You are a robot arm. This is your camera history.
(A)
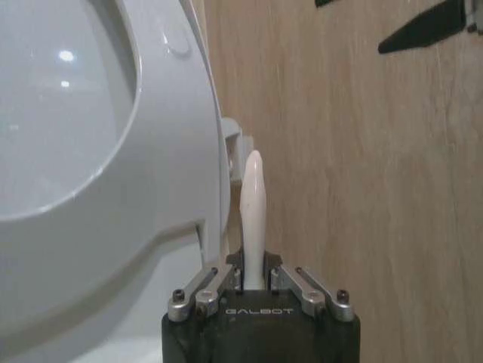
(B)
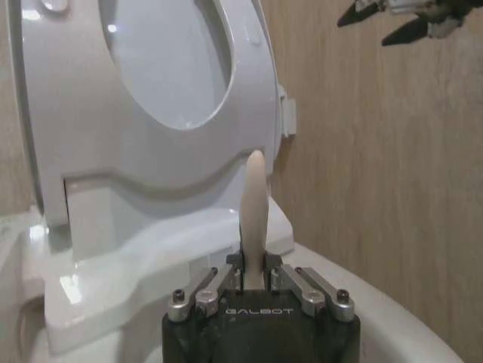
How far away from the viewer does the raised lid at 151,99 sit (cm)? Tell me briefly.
The depth of the raised lid at 151,99 is 41.0 centimeters.

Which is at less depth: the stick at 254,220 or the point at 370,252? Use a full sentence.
Of the two, the stick at 254,220 and the point at 370,252, the one nearest the camera is the stick at 254,220.

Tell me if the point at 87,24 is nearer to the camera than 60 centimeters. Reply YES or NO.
YES

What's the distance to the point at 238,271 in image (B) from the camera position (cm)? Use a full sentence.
From where the picture was taken, the point at 238,271 in image (B) is about 16.9 centimeters away.

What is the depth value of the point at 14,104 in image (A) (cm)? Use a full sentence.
The image puts the point at 14,104 in image (A) at a depth of 23.3 centimeters.

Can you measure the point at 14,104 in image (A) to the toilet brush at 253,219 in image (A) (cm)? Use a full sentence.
The distance separating the point at 14,104 in image (A) and the toilet brush at 253,219 in image (A) is roughly 24.7 centimeters.

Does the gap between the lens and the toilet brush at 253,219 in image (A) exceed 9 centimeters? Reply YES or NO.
YES

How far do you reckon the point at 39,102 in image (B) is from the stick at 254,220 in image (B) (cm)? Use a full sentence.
The distance from the point at 39,102 in image (B) to the stick at 254,220 in image (B) is 26.5 centimeters.

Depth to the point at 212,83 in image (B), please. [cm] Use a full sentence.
The point at 212,83 in image (B) appears at a camera distance of 47.4 centimeters.

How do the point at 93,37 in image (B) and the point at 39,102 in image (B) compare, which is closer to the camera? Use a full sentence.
Of the two, the point at 93,37 in image (B) and the point at 39,102 in image (B), the one nearest the camera is the point at 39,102 in image (B).

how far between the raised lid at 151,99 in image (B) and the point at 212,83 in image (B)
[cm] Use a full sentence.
From the raised lid at 151,99 in image (B) to the point at 212,83 in image (B) it is 12.2 centimeters.

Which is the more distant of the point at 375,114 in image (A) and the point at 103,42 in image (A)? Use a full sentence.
Between the point at 375,114 in image (A) and the point at 103,42 in image (A), the greater distance from the camera belongs to the point at 375,114 in image (A).

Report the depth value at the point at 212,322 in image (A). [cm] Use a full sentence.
Seen from the camera, the point at 212,322 in image (A) lies at a depth of 11.5 centimeters.

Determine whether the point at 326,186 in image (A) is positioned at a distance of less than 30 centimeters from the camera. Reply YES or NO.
NO

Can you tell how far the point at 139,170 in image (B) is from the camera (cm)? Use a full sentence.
The image puts the point at 139,170 in image (B) at a depth of 34.9 centimeters.

